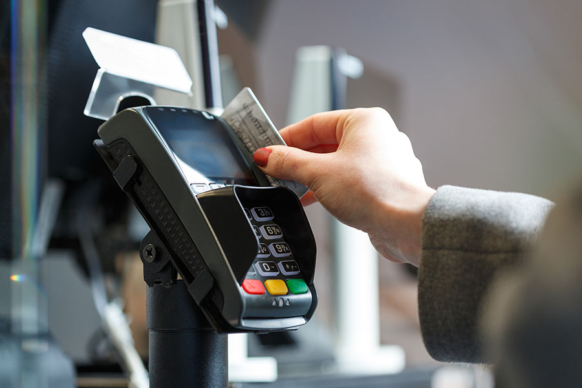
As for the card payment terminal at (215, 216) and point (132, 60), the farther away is point (132, 60).
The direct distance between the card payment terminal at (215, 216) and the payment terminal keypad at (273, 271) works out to 2.2 in.
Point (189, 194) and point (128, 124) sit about 2.7 in from each other.
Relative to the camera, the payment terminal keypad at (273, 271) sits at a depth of 21.7 in.
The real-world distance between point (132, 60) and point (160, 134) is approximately 3.8 in.
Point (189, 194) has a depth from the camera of 21.0 in.
